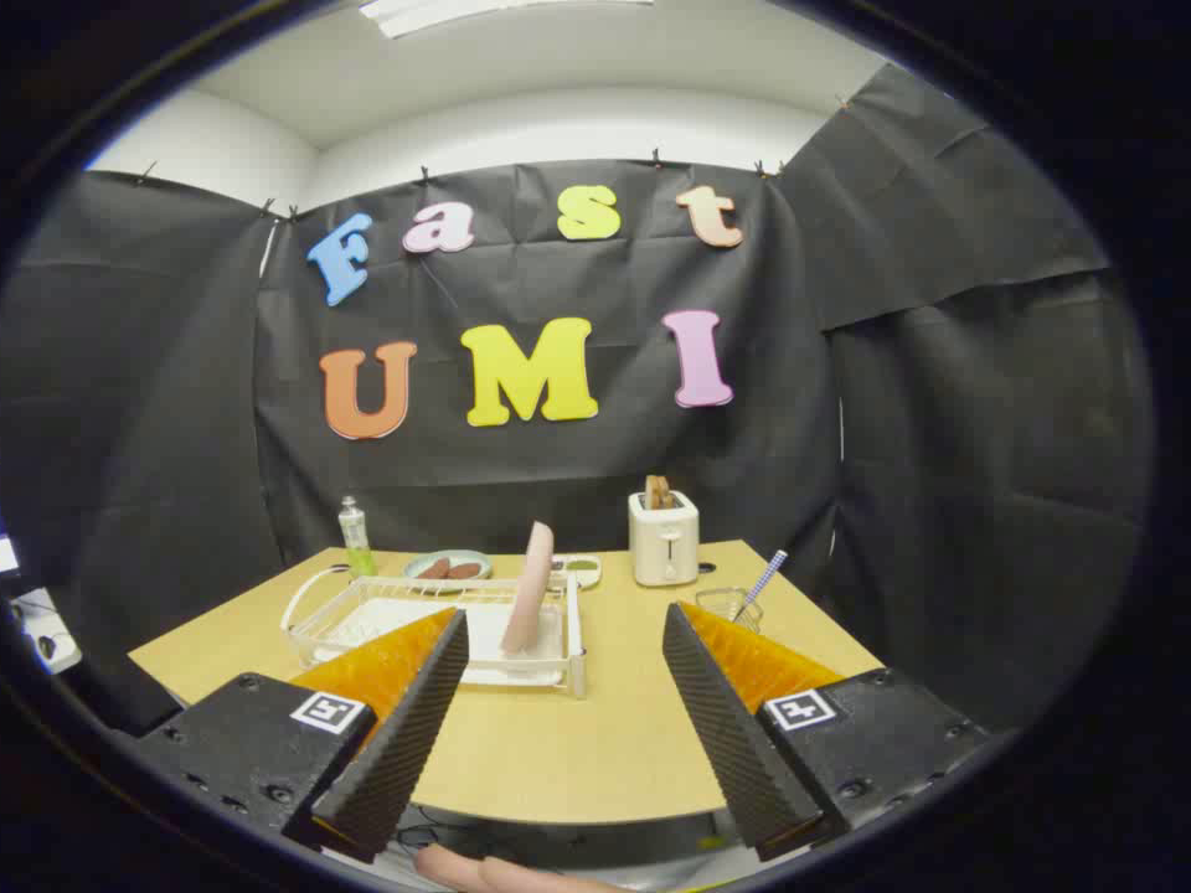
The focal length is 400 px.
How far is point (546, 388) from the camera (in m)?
1.010
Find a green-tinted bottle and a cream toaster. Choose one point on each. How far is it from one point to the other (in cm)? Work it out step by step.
Green-tinted bottle: at (354, 535), depth ≈ 75.5 cm
Cream toaster: at (664, 537), depth ≈ 70.3 cm
Offset across the image ≈ 63.4 cm
Depth offset = 75.5 - 70.3 = 5.2 cm
Distance = sqrt(offset across the image^2 + depth offset^2) = sqrt(63.4^2 + 5.2^2) = 63.6 cm
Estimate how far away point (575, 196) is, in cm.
95.2
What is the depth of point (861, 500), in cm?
86.7
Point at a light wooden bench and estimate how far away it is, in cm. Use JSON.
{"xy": [557, 744], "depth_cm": 29.6}
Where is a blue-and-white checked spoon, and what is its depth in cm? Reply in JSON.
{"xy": [762, 582], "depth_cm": 43.5}
